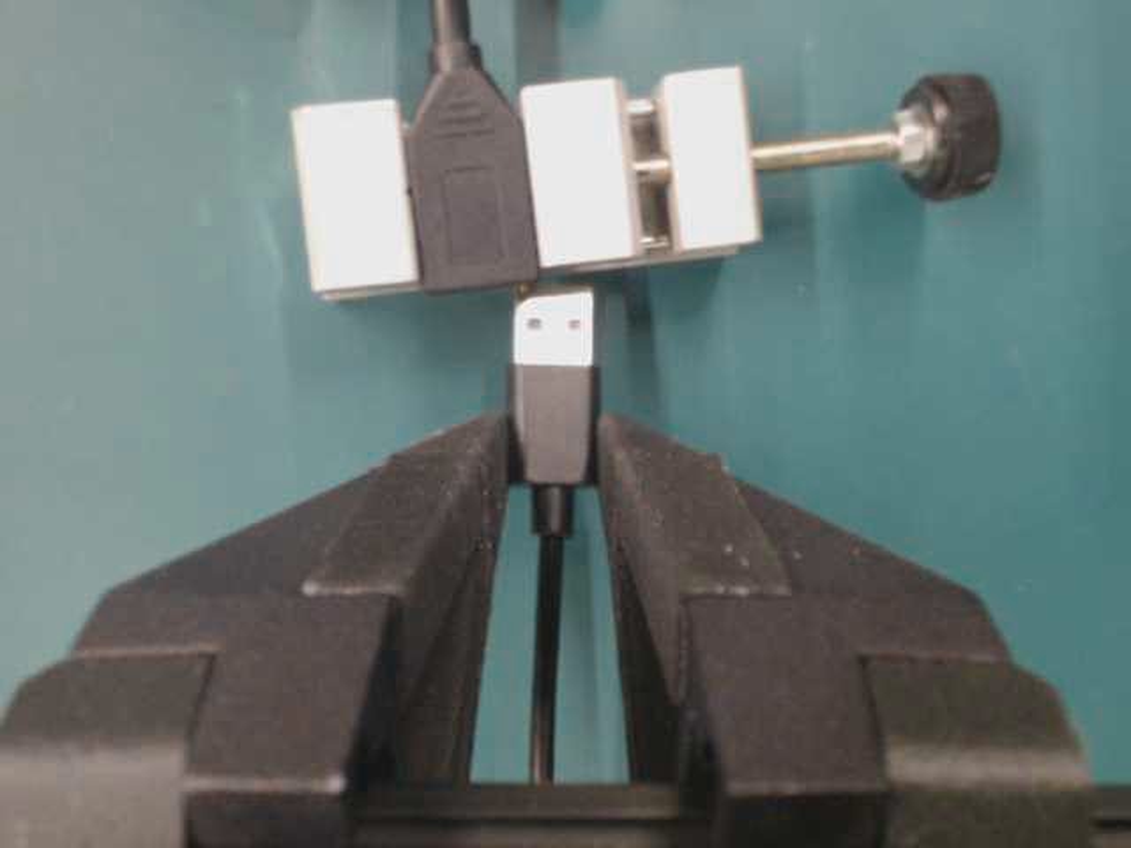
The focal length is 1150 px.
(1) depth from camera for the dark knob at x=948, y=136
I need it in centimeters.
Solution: 17.3 centimeters.
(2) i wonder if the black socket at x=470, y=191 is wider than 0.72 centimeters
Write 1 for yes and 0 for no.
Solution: 1
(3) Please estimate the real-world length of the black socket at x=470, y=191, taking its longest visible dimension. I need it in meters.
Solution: 0.035 meters.
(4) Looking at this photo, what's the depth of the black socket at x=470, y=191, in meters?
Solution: 0.164 meters.
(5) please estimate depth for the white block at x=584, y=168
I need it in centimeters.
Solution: 16.5 centimeters.
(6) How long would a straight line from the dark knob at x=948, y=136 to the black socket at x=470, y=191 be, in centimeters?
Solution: 7.2 centimeters.
